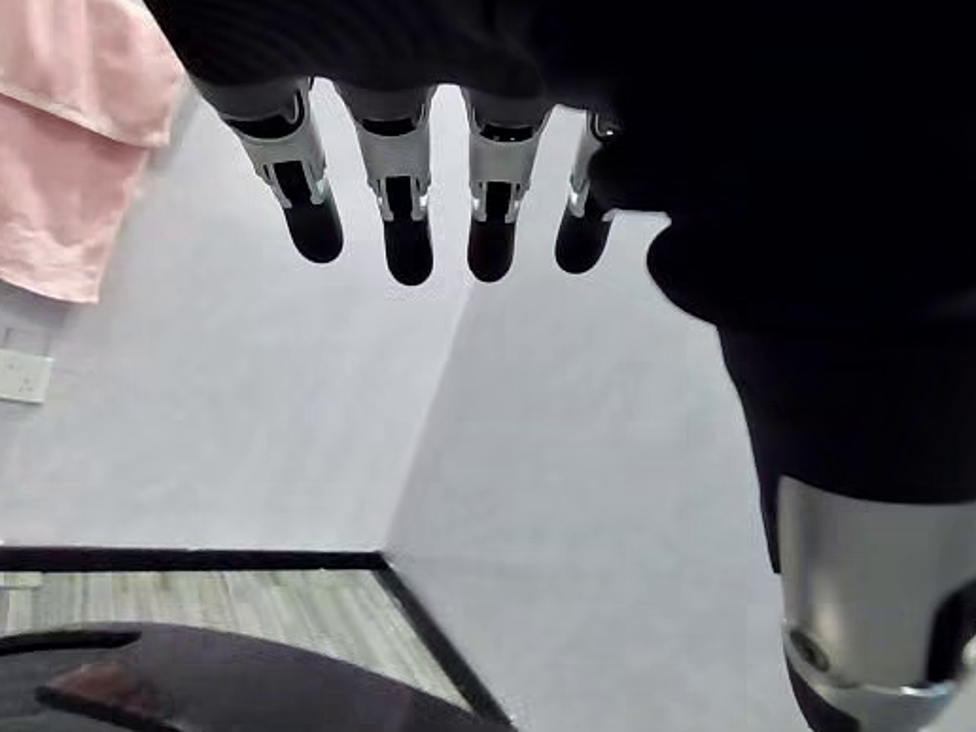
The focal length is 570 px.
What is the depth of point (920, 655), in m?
0.07
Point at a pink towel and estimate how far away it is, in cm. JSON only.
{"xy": [33, 104], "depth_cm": 82.2}
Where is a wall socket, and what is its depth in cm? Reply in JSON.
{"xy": [16, 379], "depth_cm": 92.0}
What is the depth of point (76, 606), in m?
1.01
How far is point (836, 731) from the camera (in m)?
0.09
